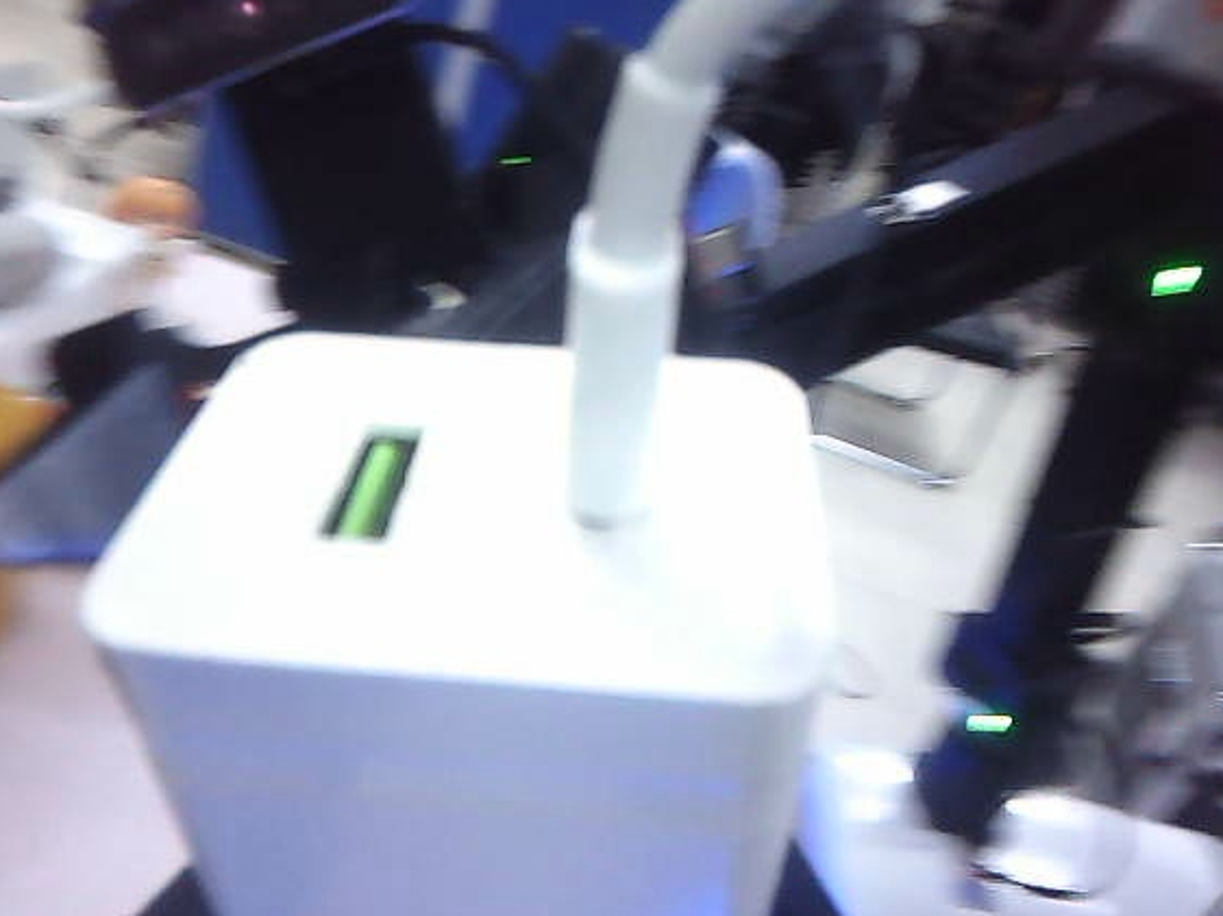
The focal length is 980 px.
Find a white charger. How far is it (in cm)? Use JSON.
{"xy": [464, 621], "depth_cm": 5.8}
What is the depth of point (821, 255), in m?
0.367
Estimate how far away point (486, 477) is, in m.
0.066
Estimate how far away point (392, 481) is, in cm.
6.6
